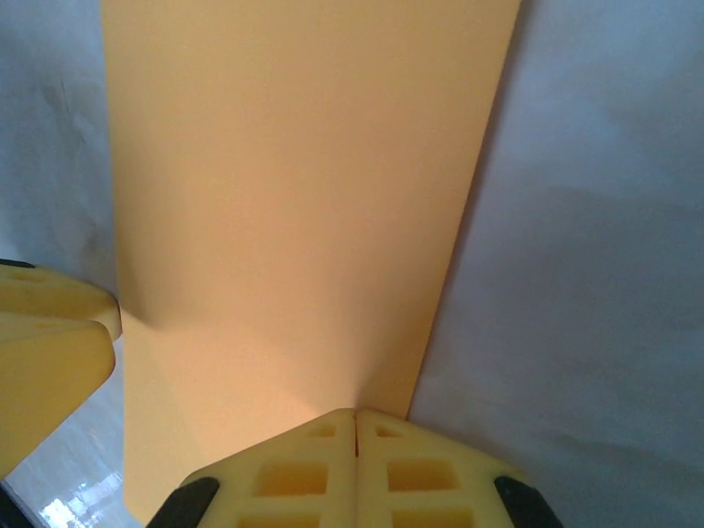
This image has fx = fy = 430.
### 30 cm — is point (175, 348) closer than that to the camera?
yes

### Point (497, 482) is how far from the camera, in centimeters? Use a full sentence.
The scene depth at point (497, 482) is 6.3 cm.

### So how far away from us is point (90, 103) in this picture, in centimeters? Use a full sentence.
The distance between the lens and point (90, 103) is 11.6 cm.

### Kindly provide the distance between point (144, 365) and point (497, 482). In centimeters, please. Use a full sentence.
A straight line from point (144, 365) to point (497, 482) would be 11.9 cm long.

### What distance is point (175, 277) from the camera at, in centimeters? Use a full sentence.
From where the picture was taken, point (175, 277) is about 11.7 cm away.

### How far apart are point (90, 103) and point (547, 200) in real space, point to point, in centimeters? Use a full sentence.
Point (547, 200) lies at a distance from point (90, 103) of about 11.9 cm.

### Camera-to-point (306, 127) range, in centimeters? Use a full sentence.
Point (306, 127) appears at a camera distance of 8.0 cm.

